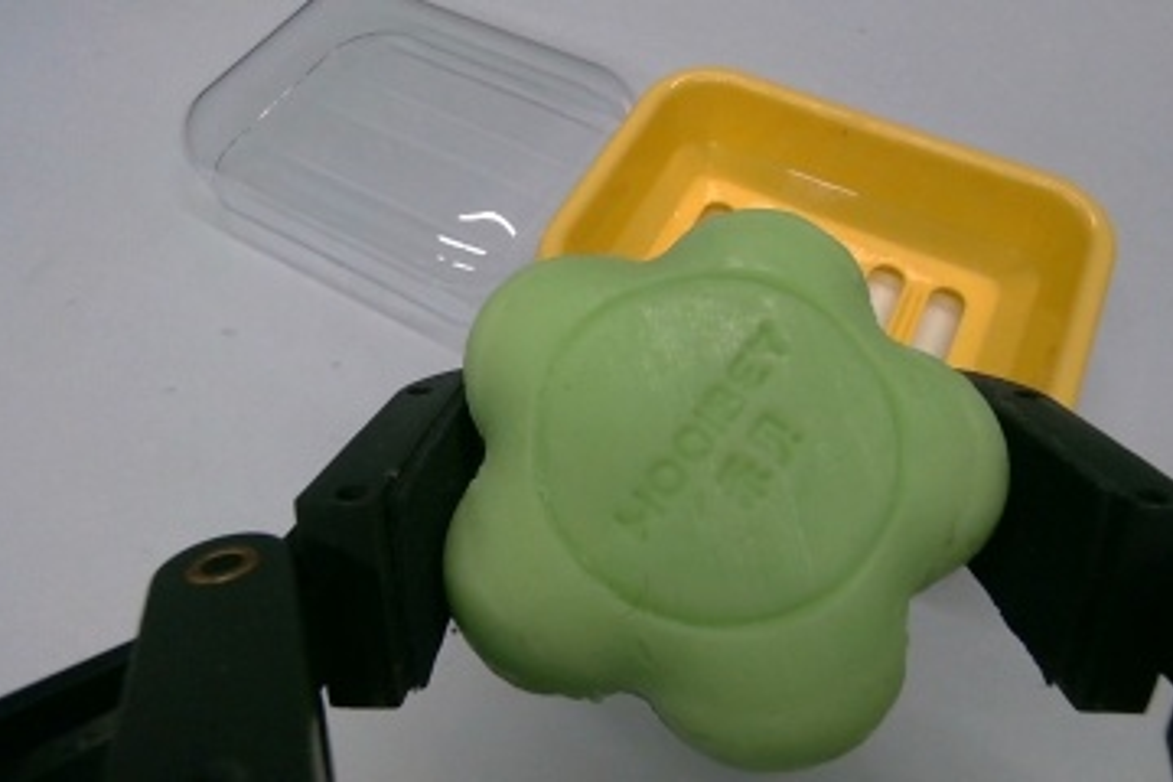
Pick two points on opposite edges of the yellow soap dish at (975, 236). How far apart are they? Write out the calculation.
Real size: about 12.9 cm
Edges: (601, 153), (1103, 294)
Apparent size = sqrt((1103 - 601)^2 + (294 - 153)^2) = 521 px
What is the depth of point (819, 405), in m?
0.07
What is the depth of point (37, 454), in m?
0.19
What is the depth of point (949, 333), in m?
0.19
